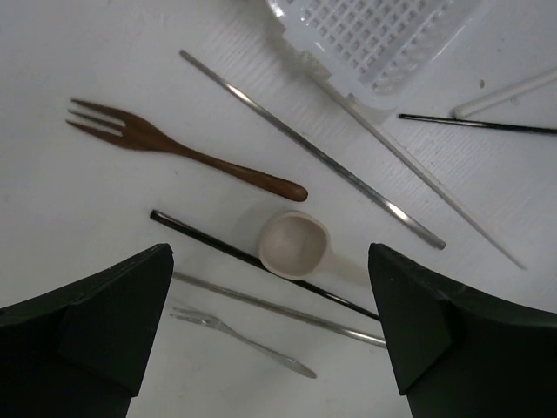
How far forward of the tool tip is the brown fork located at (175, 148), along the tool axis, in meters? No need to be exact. 0.10 meters
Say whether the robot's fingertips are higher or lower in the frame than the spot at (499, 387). higher
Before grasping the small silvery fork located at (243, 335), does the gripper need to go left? yes
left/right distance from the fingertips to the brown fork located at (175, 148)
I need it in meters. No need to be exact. left: 0.07 meters
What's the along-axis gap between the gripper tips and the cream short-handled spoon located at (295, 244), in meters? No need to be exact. 0.06 meters
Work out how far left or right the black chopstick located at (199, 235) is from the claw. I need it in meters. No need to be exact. left: 0.05 meters
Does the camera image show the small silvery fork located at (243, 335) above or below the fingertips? below
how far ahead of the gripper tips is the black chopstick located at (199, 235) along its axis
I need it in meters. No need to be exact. 0.06 meters
